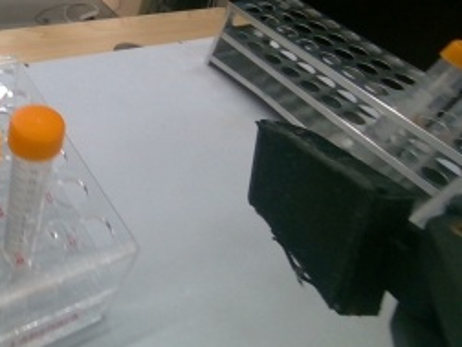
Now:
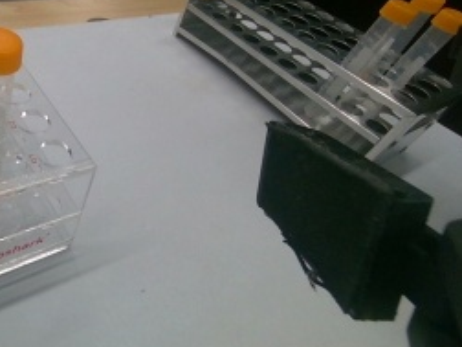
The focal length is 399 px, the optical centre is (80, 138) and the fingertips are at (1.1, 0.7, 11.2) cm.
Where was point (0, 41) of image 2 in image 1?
[41, 125]
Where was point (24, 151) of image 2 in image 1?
[62, 228]
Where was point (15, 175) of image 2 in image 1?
[54, 261]
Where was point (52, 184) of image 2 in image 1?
[93, 271]
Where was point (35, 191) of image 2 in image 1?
[76, 278]
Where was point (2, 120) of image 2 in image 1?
[38, 193]
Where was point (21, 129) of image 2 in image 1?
[57, 202]
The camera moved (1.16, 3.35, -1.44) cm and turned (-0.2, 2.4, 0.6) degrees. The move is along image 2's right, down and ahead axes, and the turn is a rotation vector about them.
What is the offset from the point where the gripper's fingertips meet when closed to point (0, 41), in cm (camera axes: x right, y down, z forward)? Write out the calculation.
Same point in image 1: (41, 125)
Lens distortion: small
Without the rotation = (41, 125) rotated by (0.2, -2.4, -0.6) degrees = (24, 124)
Shift in y = 124 − 41 = 83 px
Pixels from centre = 124 − 138 = -14 px
Depth = (focal length × move down − pixels from centre × move ahead) / shift = (399 × 3.35 − (-14) × (-1.44)) / 83 = (1336.65 − 20.16) / 83 = 1316.49 / 83 = 15.9 cm
Right of the camera = (x − centre x) × depth / focal length = (0 − 80) × 15.9 / 399 = -3.2 cm
Down from the camera = (y − centre y) × depth / focal length = (41 − 138) × 15.9 / 399 = -3.9 cm
From the fingertips = (right, down, depth) − fingertips = (-3.2, -3.9, 15.9) − (1.1, 0.7, 11.2) = (-4.3, -4.6, 4.7) cm
Would the fingertips close on that exact spot? no
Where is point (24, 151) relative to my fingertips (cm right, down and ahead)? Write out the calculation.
Same point in image 1: (62, 228)
Lens distortion: small
Without the rotation = (62, 228) rotated by (0.2, -2.4, -0.6) degrees = (46, 227)
Shift in y = 227 − 151 = 76 px
Pixels from centre = 227 − 138 = 89 px
Depth = (focal length × move down − pixels from centre × move ahead) / shift = (399 × 3.35 − 89 × (-1.44)) / 76 = (1336.65 − (-128.16)) / 76 = 1464.81 / 76 = 19.3 cm
Right of the camera = (x − centre x) × depth / focal length = (24 − 80) × 19.3 / 399 = -2.7 cm
Down from the camera = (y − centre y) × depth / focal length = (151 − 138) × 19.3 / 399 = 0.6 cm
From the fingertips = (right, down, depth) − fingertips = (-2.7, 0.6, 19.3) − (1.1, 0.7, 11.2) = (-3.8, -0.1, 8.1) cm
Would the fingertips close on that exact spot? no
